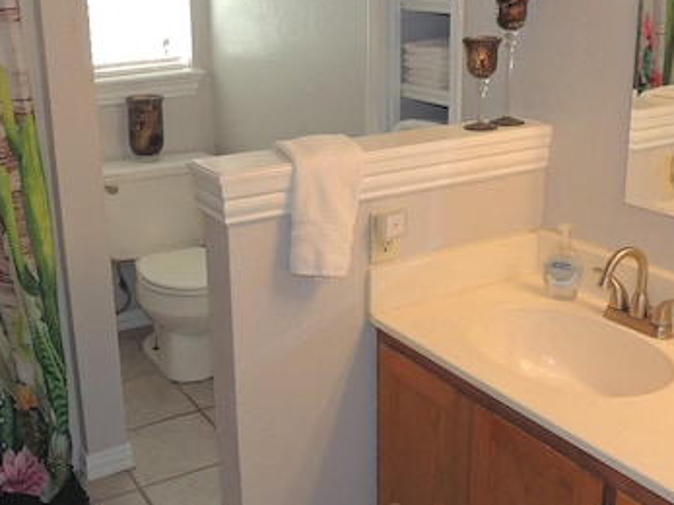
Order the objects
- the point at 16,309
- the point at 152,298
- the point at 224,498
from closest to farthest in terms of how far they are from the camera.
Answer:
the point at 224,498
the point at 16,309
the point at 152,298

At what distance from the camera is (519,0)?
6.62ft

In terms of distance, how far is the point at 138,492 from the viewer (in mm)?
2717

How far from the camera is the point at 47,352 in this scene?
8.40 ft

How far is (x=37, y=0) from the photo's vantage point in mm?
2333

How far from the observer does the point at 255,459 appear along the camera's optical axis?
1.99 m

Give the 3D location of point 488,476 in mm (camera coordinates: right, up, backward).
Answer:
(295, -440, -1799)

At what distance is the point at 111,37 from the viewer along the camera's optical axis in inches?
141

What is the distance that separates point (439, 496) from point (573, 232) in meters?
0.70

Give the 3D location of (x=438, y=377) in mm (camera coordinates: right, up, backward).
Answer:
(206, -258, -1873)

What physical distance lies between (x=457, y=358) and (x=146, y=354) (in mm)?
2047

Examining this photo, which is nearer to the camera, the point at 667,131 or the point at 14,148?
the point at 667,131

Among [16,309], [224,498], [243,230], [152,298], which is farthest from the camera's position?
[152,298]

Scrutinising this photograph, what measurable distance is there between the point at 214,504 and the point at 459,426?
3.61ft

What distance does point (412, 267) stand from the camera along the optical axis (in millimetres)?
2041

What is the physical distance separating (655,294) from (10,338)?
1768 mm

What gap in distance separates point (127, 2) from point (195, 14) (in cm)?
30

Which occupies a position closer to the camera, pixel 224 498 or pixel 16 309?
pixel 224 498

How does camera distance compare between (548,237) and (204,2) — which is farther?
(204,2)

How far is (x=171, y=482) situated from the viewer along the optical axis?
2.76 metres

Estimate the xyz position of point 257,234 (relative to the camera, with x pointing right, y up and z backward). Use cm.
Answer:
(-17, 4, -182)

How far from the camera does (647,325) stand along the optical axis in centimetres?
192

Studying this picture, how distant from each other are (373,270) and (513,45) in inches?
26.3
